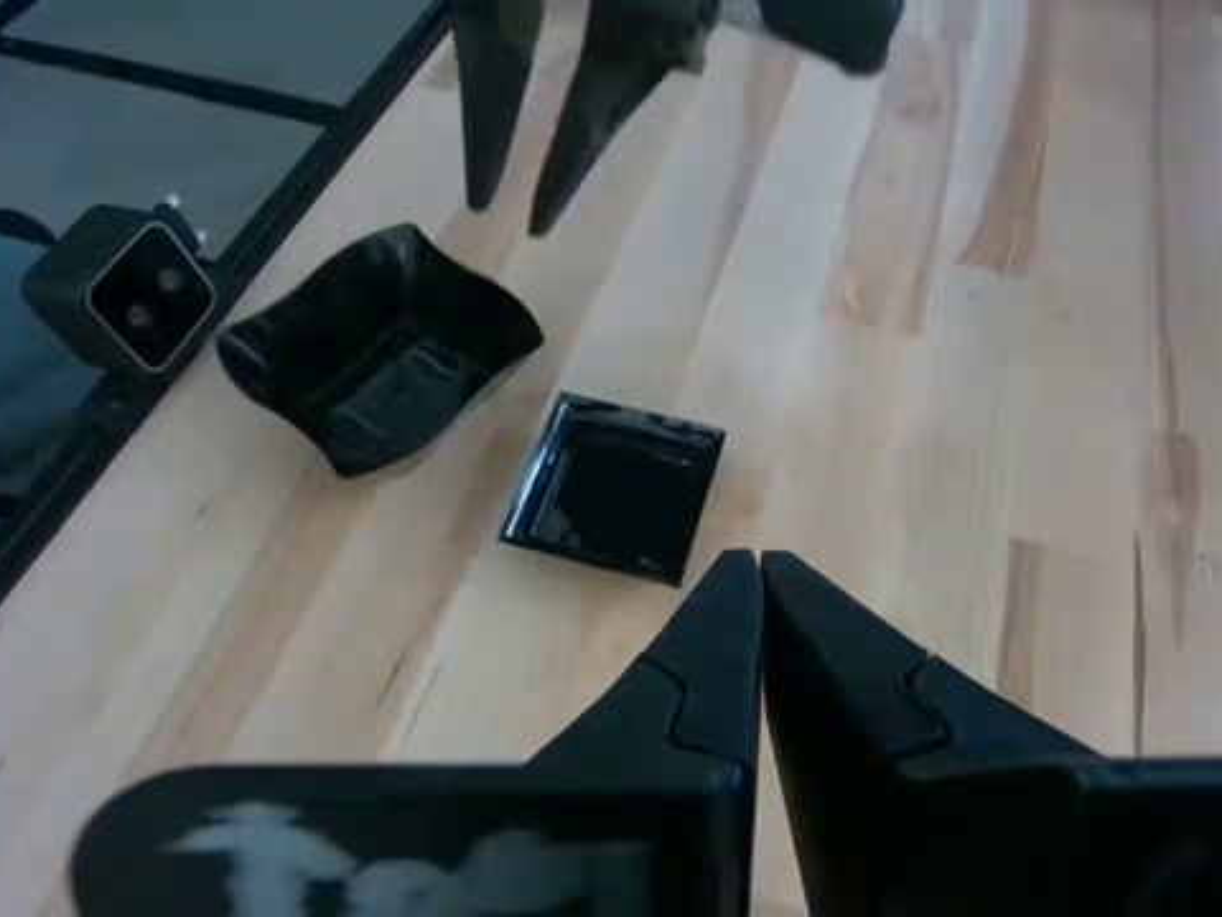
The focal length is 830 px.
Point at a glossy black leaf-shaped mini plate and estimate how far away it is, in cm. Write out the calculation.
Pixel: (372, 355)
Endpoints: (289, 421), (462, 266)
Size in pixels = √((462 - 289)² + (421 - 266)²) = 232 px
True size ≈ 8.2 cm
Distance from the camera = focal length × true size / size in pixels = 830 × 8.2 / 232 = 29.3 cm
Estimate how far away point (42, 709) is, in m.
0.25
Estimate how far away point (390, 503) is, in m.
0.29
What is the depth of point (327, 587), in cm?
27.3
